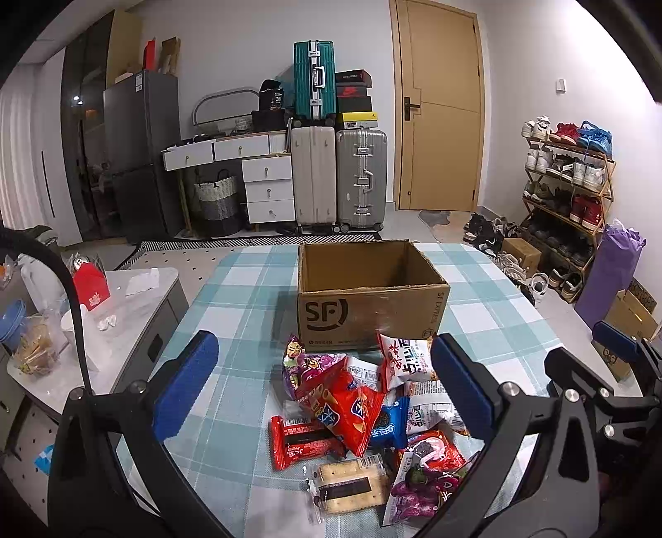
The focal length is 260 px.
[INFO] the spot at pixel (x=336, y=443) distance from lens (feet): 0.8
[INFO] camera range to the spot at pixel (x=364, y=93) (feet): 6.1
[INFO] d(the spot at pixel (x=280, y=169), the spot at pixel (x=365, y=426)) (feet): 6.4
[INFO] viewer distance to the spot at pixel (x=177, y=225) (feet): 7.2
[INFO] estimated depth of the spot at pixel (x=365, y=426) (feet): 0.8
